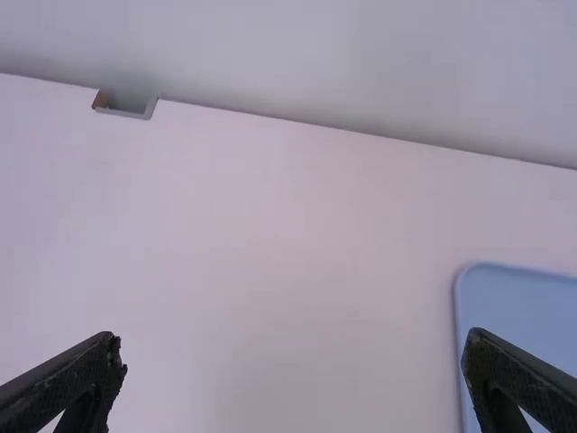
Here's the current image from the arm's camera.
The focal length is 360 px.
Operator: farther from camera: the spot at (554, 69) than the spot at (517, 354)?
Robot: yes
Operator: farther from camera: the spot at (253, 36) than the spot at (214, 364)?
Robot: yes
Operator: farther from camera: the spot at (441, 32) than the spot at (171, 140)?
Robot: no
Operator: Checking: how far is the spot at (554, 69) from the spot at (441, 32)?
Robot: 11.8 cm
